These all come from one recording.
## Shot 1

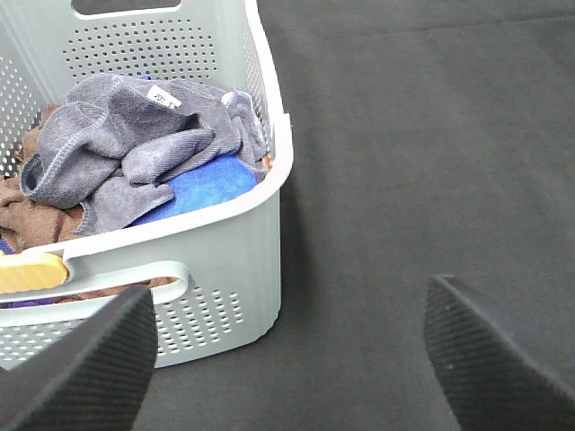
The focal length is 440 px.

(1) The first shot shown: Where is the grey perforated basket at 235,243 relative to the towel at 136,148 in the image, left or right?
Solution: right
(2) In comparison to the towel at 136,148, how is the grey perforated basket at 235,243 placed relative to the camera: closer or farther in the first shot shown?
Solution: closer
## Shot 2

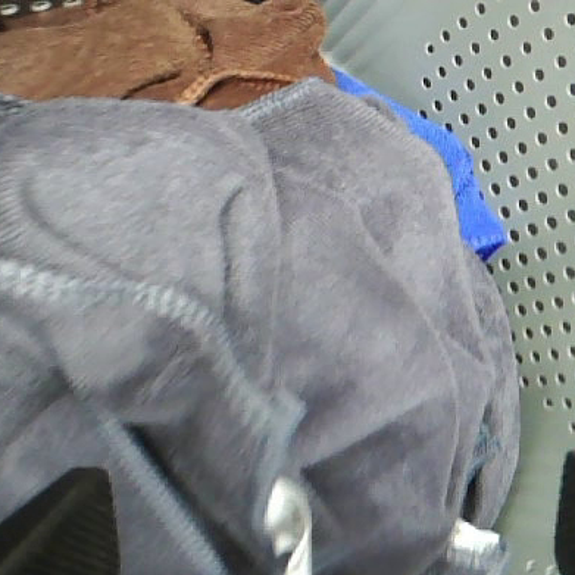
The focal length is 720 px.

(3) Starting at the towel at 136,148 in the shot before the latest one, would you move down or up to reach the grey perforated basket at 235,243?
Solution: down
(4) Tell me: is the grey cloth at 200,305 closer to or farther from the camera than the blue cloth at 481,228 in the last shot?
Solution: closer
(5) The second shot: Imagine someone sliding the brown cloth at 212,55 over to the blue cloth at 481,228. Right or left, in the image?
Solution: right
